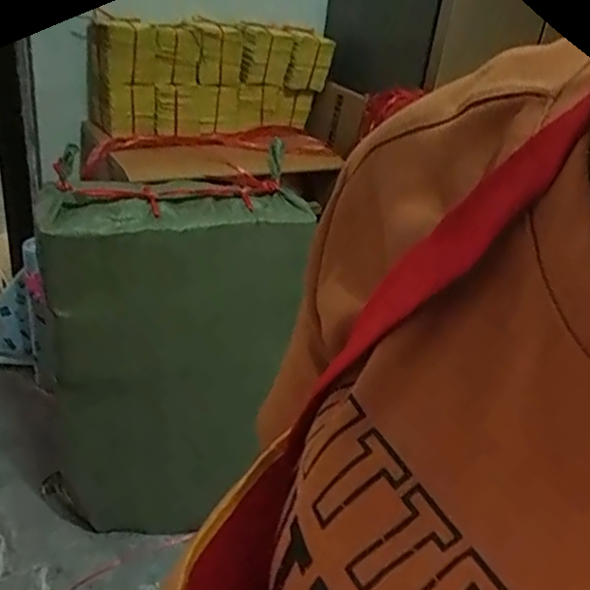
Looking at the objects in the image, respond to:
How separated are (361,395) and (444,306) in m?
0.04

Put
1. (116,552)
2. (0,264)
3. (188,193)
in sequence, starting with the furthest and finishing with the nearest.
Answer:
(0,264) → (116,552) → (188,193)

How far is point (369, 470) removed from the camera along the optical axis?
0.18m

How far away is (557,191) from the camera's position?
17.3 centimetres

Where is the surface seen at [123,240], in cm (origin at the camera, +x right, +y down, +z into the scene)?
(-31.6, -10.1, 114.1)

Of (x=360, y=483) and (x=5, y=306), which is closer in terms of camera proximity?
(x=360, y=483)

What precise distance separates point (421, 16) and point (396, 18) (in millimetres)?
64

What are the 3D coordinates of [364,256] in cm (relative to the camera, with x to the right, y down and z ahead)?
(2.6, -1.5, 23.7)

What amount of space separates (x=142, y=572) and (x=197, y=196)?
0.89 m

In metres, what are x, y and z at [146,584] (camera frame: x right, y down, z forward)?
(-0.346, 0.675, 1.444)

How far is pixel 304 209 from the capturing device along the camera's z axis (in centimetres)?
141.8

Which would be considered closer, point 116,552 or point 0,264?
point 116,552

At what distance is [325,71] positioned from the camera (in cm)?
194.6

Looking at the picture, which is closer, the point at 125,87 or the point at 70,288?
the point at 70,288

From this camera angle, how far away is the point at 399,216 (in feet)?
0.74

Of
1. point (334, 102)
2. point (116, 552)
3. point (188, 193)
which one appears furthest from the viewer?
point (334, 102)

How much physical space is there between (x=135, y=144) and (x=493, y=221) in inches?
61.24

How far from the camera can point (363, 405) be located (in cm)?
18.9

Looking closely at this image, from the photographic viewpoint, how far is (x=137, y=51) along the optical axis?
1.64 meters

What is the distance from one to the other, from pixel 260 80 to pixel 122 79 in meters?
0.44

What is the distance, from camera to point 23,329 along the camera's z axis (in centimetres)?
200.9

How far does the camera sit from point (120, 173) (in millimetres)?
1490

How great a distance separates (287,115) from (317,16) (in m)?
0.43
